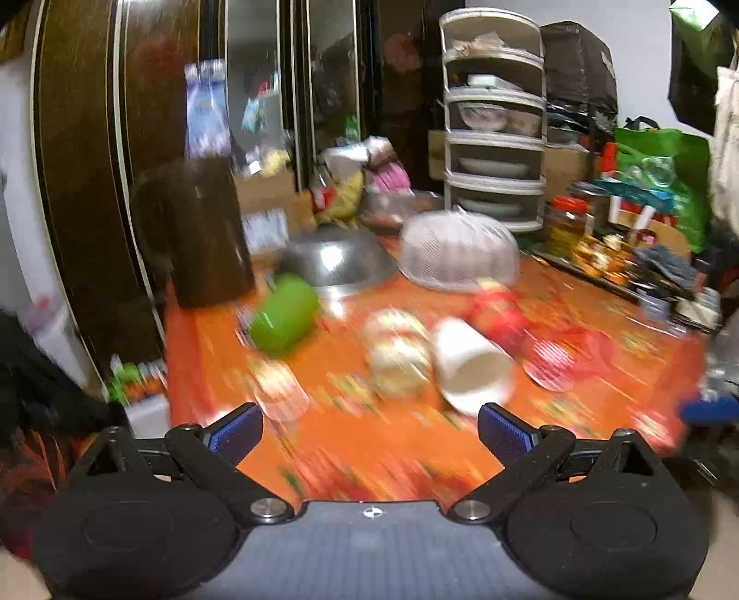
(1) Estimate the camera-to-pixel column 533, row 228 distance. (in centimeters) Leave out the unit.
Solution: 71.3
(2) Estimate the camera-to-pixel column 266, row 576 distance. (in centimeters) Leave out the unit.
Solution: 4.1
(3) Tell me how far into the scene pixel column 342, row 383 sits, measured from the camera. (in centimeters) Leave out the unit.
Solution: 37.5
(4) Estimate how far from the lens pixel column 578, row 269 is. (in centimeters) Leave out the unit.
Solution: 59.4
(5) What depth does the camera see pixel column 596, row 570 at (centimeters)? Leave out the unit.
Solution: 3.6
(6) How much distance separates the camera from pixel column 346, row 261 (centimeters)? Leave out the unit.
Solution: 59.4
